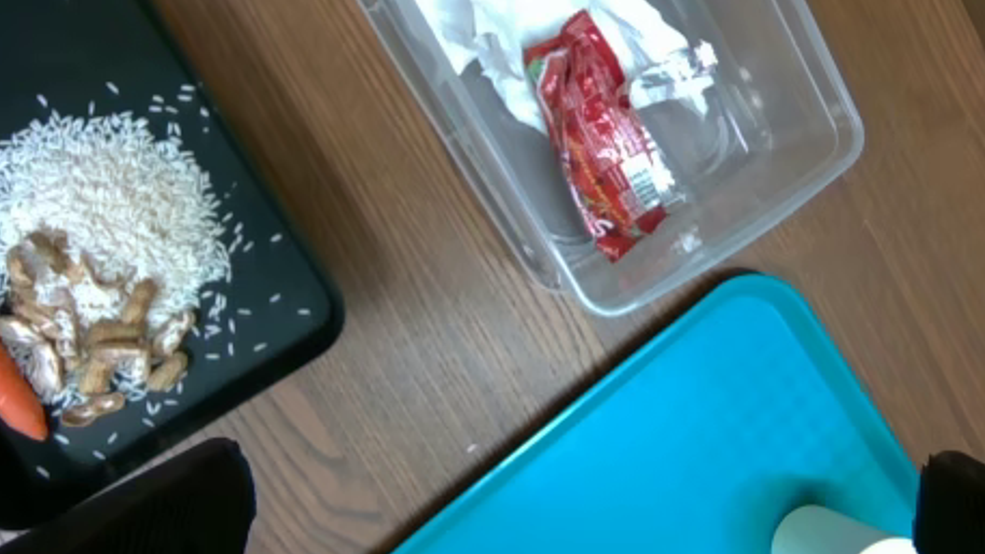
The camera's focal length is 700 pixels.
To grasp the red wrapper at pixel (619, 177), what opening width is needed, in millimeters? Approximately 50 mm.
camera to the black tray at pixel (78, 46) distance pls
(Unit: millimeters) Approximately 358 mm.
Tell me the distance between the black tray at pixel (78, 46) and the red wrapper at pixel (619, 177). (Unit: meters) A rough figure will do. Approximately 0.29 m.
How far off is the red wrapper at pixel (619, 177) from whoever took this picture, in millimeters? Approximately 397 mm.
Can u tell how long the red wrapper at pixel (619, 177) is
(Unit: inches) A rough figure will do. Approximately 5 in.
